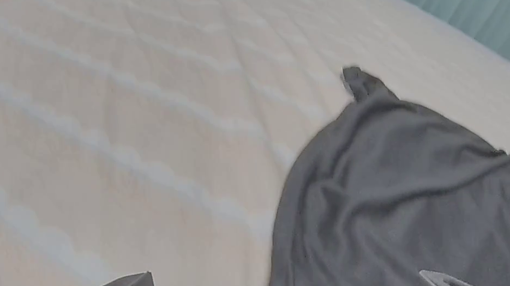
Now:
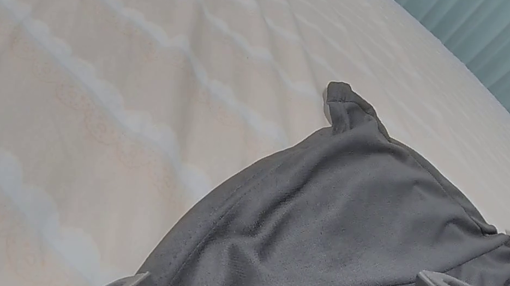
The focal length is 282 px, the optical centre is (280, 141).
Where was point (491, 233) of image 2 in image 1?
[501, 154]
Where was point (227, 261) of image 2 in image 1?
[323, 195]
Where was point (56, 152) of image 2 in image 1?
[189, 153]
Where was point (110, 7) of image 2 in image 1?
[167, 50]
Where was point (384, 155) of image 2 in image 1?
[399, 110]
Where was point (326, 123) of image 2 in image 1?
[350, 98]
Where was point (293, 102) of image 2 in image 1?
[322, 88]
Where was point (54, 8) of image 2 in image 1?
[127, 60]
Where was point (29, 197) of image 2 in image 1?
[184, 184]
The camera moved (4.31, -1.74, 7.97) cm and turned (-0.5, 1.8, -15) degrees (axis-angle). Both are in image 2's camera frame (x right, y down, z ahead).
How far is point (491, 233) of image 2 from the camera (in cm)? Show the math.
In image 1: (501, 154)
Lens distortion: too large to triangulate
Depth by eye: about 30.5 cm
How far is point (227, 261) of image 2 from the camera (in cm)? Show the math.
In image 1: (323, 195)
Lens distortion: too large to triangulate
Depth by eye: about 14.2 cm
